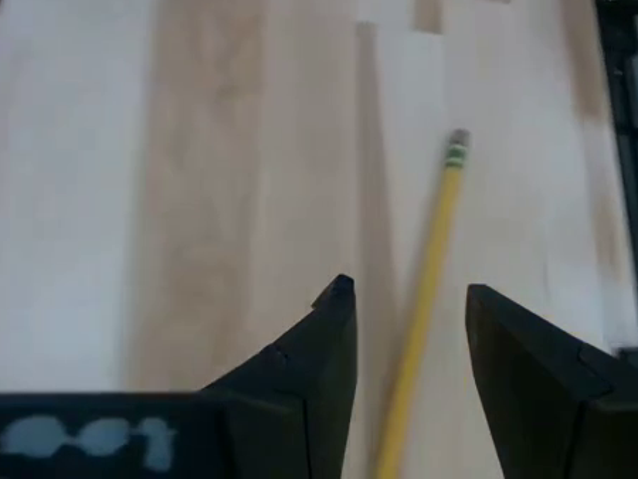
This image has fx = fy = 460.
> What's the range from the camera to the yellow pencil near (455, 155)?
21.7cm
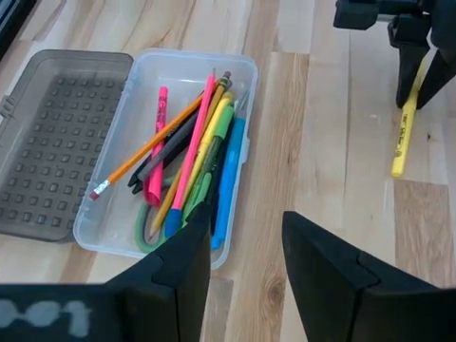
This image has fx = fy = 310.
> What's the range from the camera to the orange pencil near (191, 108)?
31.4cm
